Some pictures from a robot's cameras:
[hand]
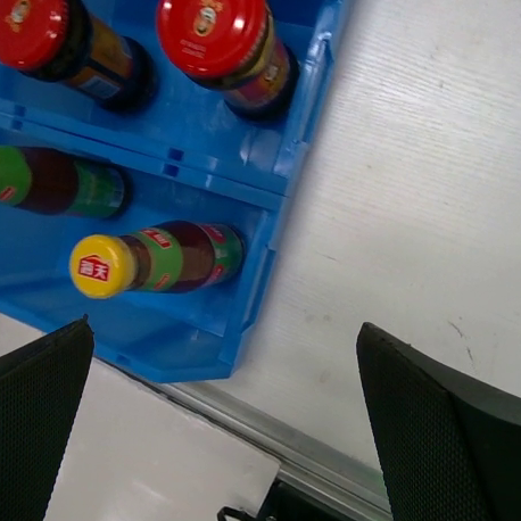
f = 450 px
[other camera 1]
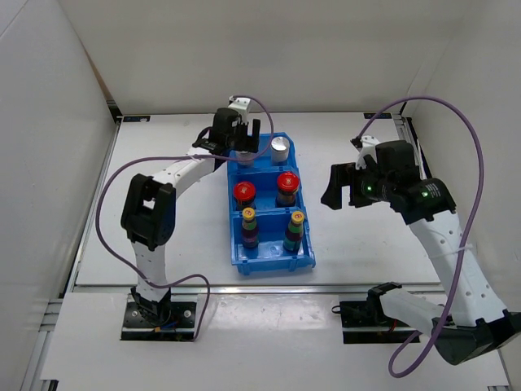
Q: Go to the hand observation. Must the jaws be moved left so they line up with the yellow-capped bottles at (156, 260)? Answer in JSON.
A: {"answer": true}
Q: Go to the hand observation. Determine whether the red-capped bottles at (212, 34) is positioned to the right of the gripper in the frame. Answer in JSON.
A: {"answer": false}
